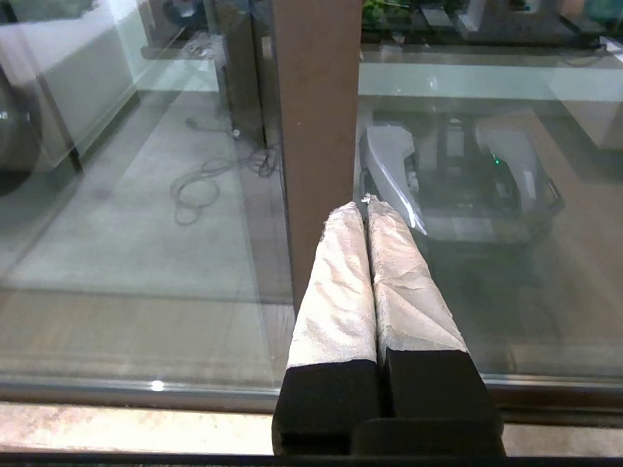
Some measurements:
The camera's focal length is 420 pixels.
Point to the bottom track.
(103,390)
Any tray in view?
no
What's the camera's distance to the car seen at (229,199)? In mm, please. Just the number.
car not found
